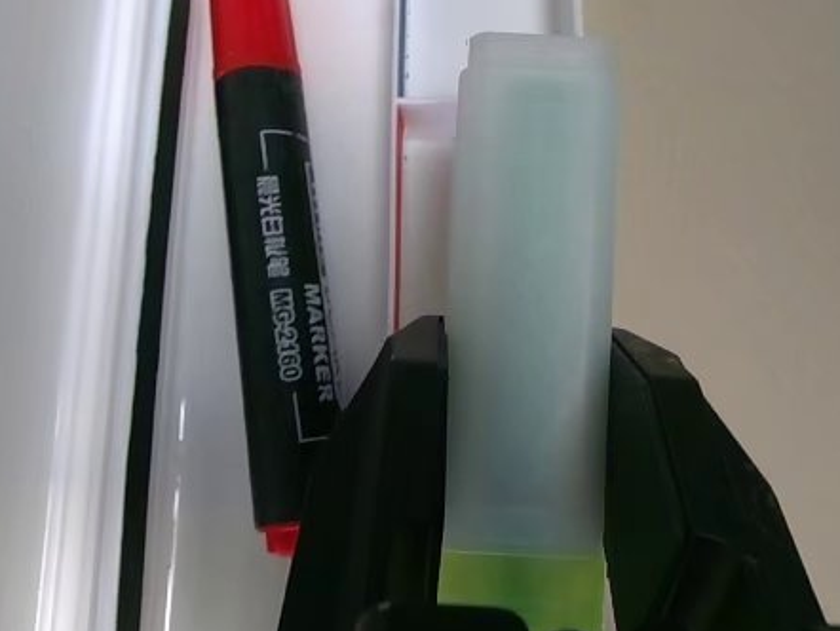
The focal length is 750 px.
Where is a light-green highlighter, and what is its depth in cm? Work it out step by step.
Pixel: (525, 301)
Opposite edges: (447, 336), (610, 340)
Size in the image = sqrt((610 - 447)^2 + (340 - 336)^2) = 163 px
True size ≈ 2.3 cm
Depth = focal length * true size / size in the image = 750 * 2.3 / 163 = 10.6 cm
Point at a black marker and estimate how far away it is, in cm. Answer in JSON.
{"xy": [282, 322], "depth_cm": 13.6}
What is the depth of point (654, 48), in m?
0.164
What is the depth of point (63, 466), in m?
0.129
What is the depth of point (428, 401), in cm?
9.4
